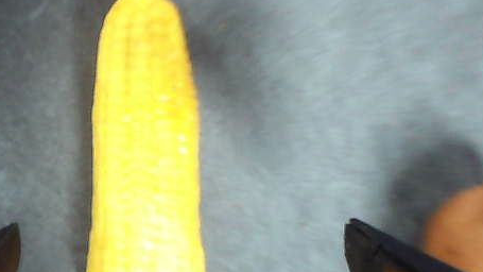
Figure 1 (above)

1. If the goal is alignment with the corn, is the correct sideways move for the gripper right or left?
left
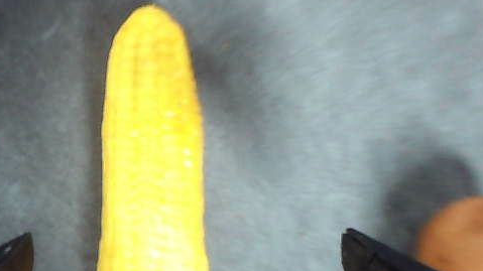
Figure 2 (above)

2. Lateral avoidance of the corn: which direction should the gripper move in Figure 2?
right
